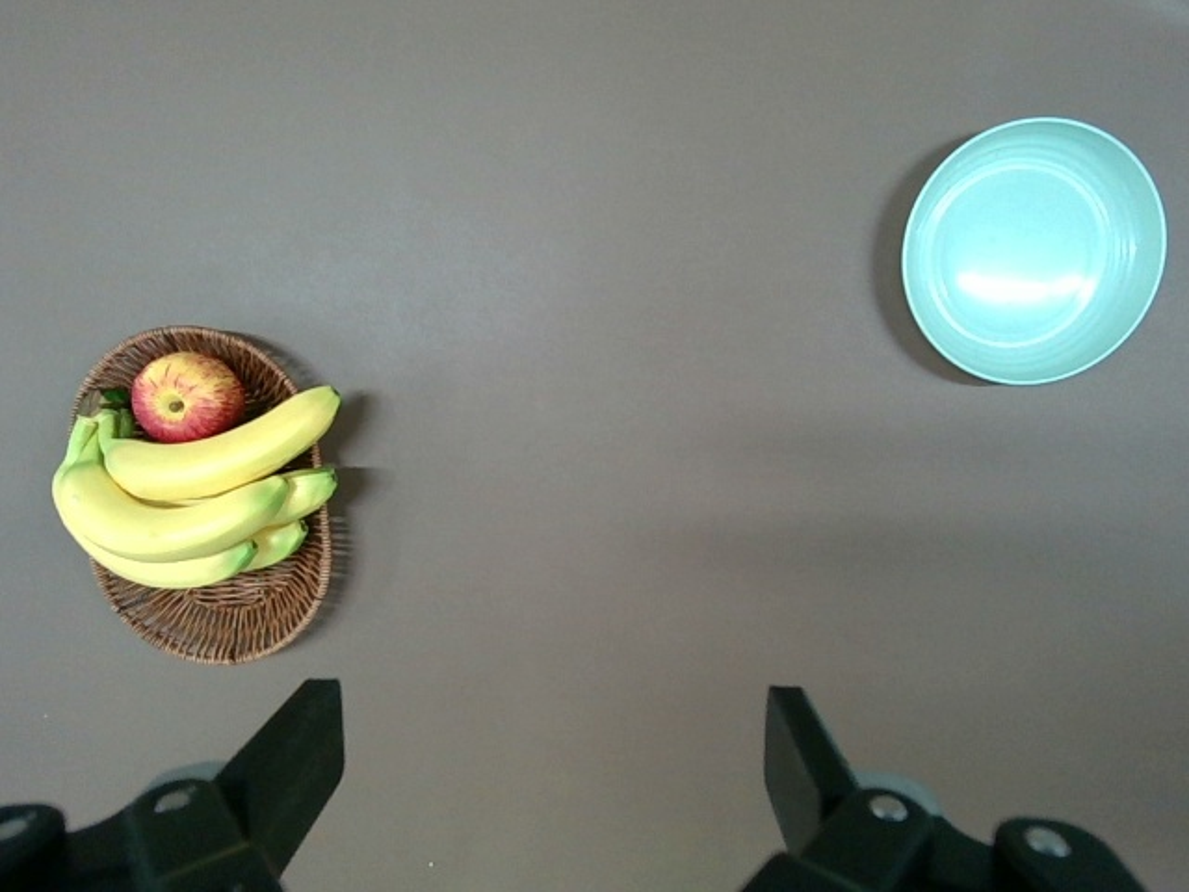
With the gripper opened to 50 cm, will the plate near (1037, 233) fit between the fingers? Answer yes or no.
Yes
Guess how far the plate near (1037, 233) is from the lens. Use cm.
Approximately 55.9 cm
